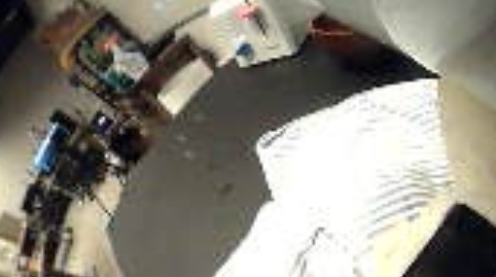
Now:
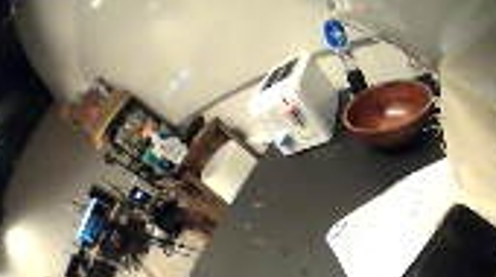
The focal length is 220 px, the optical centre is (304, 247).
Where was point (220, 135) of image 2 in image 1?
[187, 53]
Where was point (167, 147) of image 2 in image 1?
[128, 62]
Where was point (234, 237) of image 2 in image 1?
[167, 151]
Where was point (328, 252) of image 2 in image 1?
[256, 165]
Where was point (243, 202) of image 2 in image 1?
[186, 115]
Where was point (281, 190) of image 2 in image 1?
[227, 102]
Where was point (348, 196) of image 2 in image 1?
[296, 109]
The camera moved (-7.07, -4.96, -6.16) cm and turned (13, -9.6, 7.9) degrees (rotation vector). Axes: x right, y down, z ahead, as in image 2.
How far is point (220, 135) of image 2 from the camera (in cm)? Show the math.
In image 1: (187, 53)
Lens distortion: too large to triangulate
Estimated depth ≈ 120.6 cm
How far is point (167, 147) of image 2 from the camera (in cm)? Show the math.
In image 1: (128, 62)
Lens distortion: too large to triangulate
Estimated depth ≈ 102.5 cm
